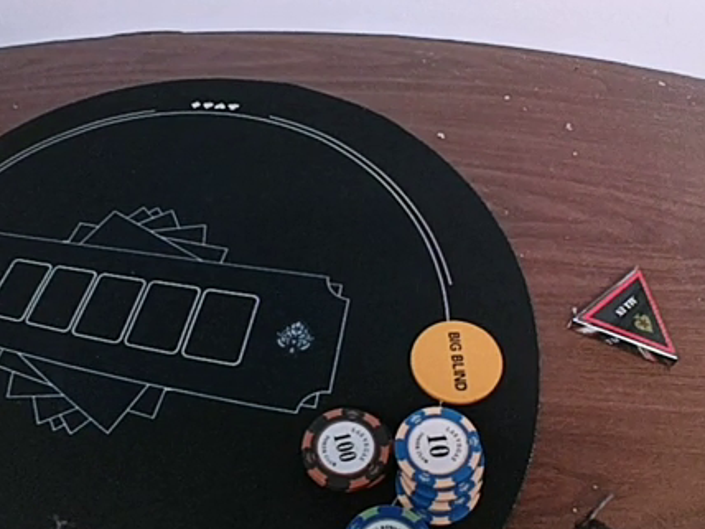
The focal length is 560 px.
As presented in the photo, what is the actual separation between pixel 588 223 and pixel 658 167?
10.7 cm

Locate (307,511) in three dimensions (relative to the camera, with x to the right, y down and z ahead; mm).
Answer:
(-19, 112, 236)

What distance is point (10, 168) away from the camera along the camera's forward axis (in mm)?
387

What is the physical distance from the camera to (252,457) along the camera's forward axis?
0.253 m

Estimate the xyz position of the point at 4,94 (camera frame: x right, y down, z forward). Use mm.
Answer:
(-347, -172, 468)

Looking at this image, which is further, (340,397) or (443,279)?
(443,279)

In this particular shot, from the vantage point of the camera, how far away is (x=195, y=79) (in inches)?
18.17

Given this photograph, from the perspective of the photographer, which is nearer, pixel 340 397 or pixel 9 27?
pixel 340 397

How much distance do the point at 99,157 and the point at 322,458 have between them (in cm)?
29.0

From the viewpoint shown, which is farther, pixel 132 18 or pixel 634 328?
pixel 132 18

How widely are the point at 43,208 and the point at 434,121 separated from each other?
301mm

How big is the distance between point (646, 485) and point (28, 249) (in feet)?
1.305

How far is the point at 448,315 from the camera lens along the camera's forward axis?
0.306 meters

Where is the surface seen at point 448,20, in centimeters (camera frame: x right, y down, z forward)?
(9.7, -23.8, 50.9)

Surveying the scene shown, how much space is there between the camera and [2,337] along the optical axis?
28.9 centimetres

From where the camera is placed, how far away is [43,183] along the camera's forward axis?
0.375 m

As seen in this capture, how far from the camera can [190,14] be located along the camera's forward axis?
52.2 centimetres

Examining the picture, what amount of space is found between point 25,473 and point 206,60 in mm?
391

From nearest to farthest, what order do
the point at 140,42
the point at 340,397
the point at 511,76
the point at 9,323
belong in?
the point at 340,397 < the point at 9,323 < the point at 511,76 < the point at 140,42

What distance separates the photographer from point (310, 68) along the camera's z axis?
0.475 metres

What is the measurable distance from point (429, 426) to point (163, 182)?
24.7cm

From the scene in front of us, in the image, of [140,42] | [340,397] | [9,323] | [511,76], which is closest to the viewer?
[340,397]

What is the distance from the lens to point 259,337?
0.296 metres
